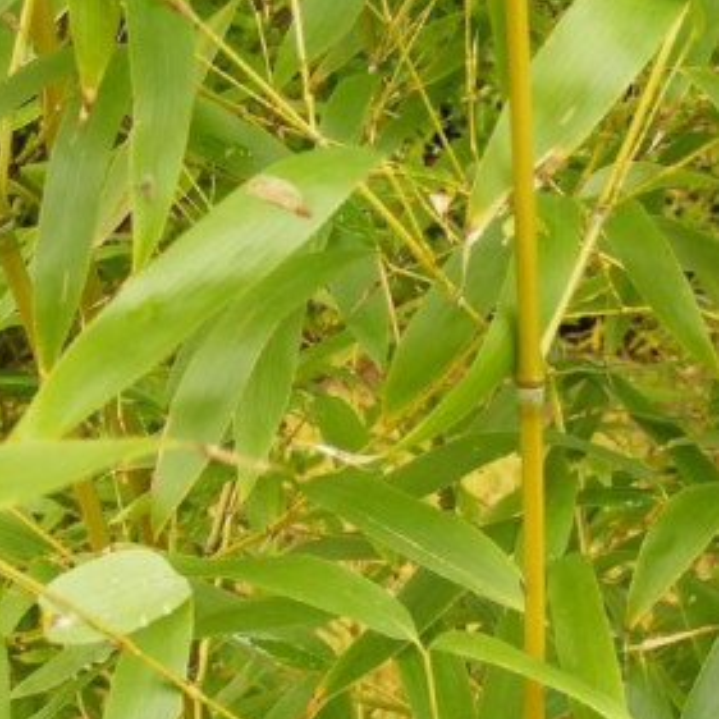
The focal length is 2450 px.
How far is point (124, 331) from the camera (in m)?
0.875
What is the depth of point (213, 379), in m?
1.024
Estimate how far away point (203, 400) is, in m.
1.023
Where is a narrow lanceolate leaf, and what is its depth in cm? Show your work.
Pixel: (195, 282)
Edges: (21, 431), (351, 149)
Span in the image = √((351 − 21)² + (431 − 149)²) = 434 px
Physical span ≈ 15.6 cm
Depth = focal length × physical span ÷ span in the image = 2450 × 15.6 ÷ 434 = 88.1 cm
